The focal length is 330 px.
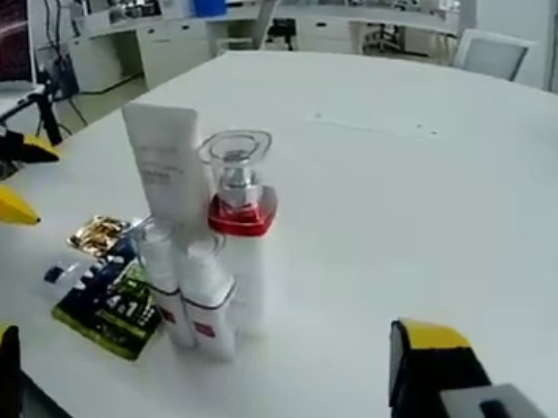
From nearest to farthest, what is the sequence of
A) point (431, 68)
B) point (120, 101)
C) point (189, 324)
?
point (189, 324)
point (431, 68)
point (120, 101)

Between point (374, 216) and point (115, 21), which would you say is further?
point (115, 21)

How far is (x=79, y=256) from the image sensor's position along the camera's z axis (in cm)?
32.8

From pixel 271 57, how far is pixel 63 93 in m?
3.467

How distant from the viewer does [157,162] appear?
0.626 feet

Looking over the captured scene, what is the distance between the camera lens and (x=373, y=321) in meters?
0.271

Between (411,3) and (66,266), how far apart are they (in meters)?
4.909

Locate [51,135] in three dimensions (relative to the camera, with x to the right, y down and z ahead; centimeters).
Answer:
(-58.5, -18.6, 69.9)

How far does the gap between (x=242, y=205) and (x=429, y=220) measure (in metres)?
0.274

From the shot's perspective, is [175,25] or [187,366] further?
[175,25]

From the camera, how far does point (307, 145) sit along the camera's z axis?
1.712 ft

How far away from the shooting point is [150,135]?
0.182m

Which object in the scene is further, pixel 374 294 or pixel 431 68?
pixel 431 68

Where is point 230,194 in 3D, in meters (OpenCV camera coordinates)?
(-0.027, -0.008, 0.184)

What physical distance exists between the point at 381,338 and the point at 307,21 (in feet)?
7.821

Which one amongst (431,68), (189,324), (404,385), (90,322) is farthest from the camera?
(431,68)

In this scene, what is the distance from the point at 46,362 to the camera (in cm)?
21.9

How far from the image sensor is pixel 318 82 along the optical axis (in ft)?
2.577

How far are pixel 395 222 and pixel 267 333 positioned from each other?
197mm

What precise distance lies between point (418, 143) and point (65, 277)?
54.7cm

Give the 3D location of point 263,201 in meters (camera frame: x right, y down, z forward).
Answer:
(-0.009, -0.004, 0.196)

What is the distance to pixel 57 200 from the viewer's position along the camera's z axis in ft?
1.367

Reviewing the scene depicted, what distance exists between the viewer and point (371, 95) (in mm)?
703
